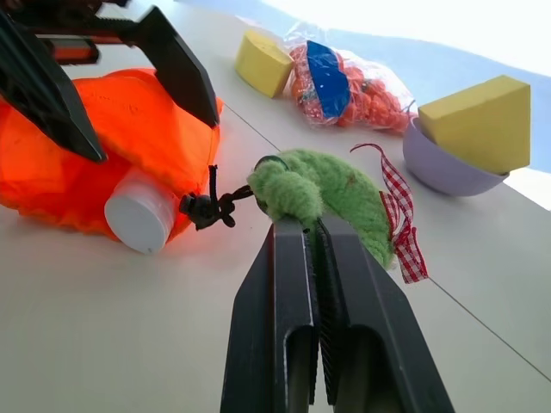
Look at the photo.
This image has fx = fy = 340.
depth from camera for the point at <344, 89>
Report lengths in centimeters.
Approximately 44.0cm
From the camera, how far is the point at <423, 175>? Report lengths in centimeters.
Approximately 40.9cm
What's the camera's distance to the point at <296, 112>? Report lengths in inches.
Approximately 17.9in
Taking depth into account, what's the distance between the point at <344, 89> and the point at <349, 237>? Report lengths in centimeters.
Approximately 40.3cm
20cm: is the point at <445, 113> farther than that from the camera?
Yes
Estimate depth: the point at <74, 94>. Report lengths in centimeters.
Approximately 13.1cm
